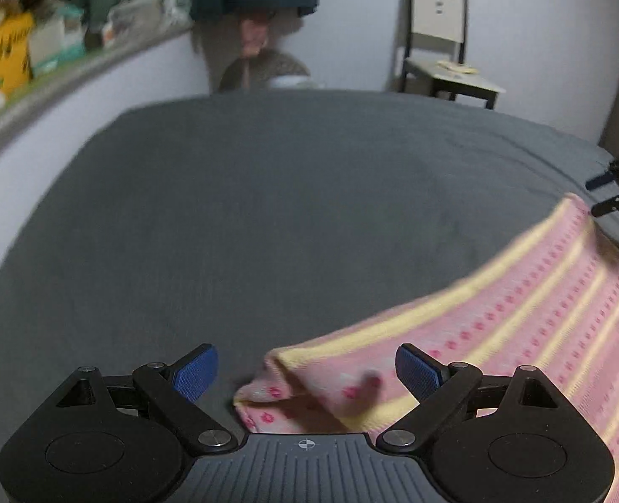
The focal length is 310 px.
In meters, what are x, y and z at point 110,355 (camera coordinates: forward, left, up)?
(0.223, 0.174, -0.086)

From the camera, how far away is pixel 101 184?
15.86 inches

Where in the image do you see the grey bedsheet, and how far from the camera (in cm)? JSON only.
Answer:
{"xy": [264, 216], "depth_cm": 35.1}

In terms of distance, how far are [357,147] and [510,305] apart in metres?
0.325

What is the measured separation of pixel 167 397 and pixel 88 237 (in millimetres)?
348

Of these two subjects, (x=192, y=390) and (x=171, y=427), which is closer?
(x=171, y=427)

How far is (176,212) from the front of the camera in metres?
0.353

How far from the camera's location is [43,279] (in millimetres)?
274

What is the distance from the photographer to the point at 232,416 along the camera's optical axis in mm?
199

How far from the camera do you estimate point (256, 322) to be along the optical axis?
10.11 inches

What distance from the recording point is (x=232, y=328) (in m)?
0.251

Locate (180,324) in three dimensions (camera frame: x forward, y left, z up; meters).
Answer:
(0.251, 0.112, -0.062)

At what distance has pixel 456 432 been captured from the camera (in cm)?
5.9

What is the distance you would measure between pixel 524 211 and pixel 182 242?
18.67 inches

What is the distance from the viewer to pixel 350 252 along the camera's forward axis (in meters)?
0.318

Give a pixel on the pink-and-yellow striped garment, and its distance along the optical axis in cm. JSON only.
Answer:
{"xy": [496, 312], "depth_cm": 26.8}

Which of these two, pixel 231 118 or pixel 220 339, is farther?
pixel 231 118

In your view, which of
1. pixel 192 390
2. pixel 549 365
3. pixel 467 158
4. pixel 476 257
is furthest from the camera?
pixel 467 158

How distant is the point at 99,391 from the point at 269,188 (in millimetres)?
340
